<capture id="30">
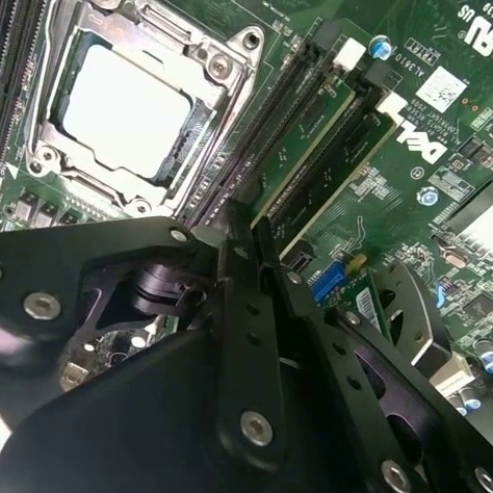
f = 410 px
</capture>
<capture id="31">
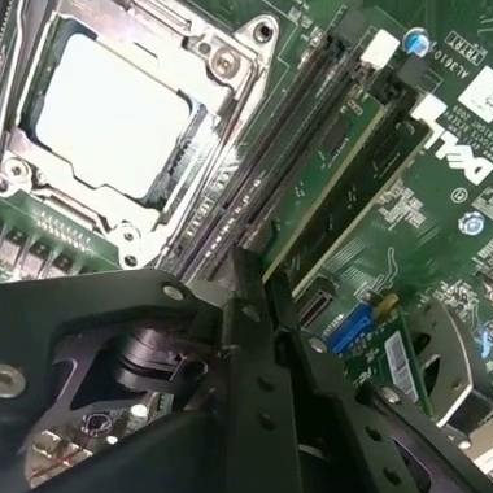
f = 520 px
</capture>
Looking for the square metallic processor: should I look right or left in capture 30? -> Left.
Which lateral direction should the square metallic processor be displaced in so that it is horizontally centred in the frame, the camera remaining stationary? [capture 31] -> Right.
